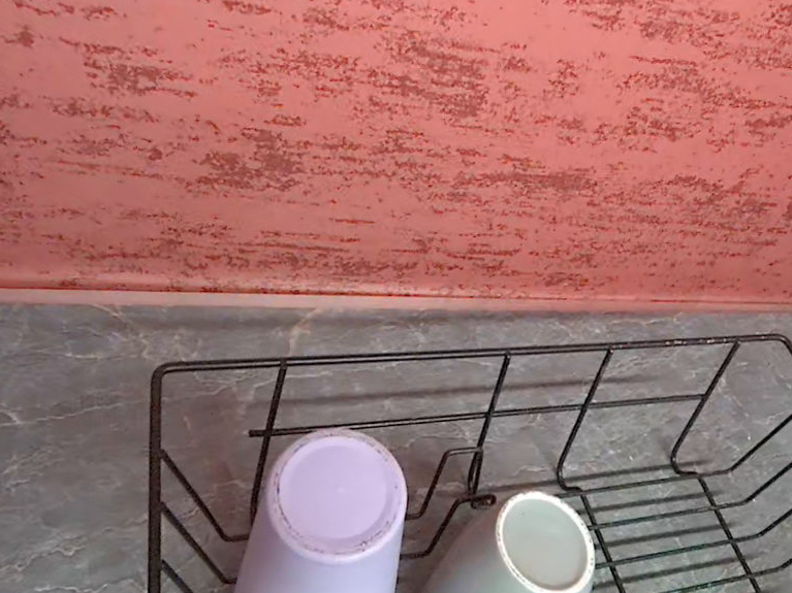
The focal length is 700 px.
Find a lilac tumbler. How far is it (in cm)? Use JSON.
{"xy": [320, 563], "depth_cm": 27.8}
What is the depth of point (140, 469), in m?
0.44
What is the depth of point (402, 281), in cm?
62.0
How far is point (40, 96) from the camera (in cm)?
42.4
